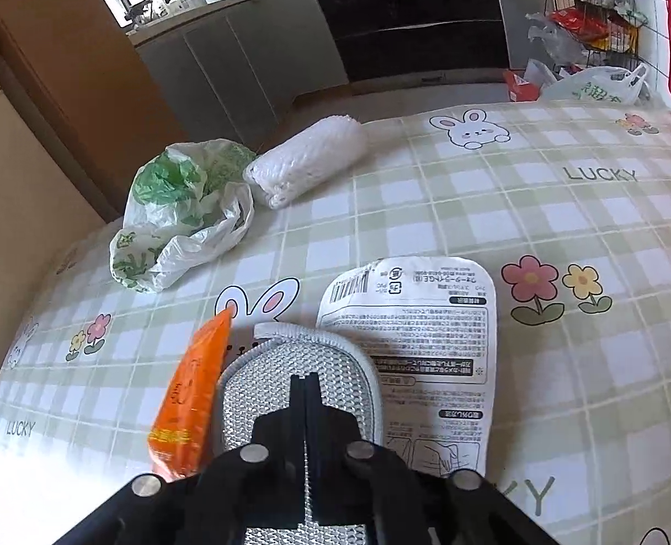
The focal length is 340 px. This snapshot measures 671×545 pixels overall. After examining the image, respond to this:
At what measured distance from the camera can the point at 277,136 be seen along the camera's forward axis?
1.57 meters

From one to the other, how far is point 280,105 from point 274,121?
0.14 meters

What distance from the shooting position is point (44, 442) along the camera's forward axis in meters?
0.22

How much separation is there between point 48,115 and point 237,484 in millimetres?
831

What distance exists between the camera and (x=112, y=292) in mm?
344

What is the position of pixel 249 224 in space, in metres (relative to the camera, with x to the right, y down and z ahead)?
(-0.081, -0.047, 0.314)

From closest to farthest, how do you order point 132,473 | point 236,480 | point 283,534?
point 236,480
point 283,534
point 132,473

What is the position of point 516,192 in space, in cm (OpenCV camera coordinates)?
(15.6, -7.0, 25.7)

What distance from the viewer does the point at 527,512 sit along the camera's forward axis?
0.12 metres

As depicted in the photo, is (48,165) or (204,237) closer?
(204,237)

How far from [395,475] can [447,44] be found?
1.95m

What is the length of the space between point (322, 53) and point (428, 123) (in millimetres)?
1625

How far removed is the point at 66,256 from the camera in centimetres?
49.3

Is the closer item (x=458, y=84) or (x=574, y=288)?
(x=574, y=288)

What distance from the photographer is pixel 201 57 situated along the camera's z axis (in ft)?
3.39

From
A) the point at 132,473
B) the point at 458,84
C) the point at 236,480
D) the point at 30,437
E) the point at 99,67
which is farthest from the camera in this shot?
the point at 458,84

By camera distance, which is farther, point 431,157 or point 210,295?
point 431,157

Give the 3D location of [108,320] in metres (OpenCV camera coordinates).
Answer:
(-0.248, 0.049, 0.310)

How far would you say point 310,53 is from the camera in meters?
1.61

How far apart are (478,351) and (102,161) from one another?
0.80 metres

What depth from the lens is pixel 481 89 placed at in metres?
1.48

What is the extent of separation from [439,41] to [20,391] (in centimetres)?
204.5

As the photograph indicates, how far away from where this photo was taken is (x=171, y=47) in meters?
0.88
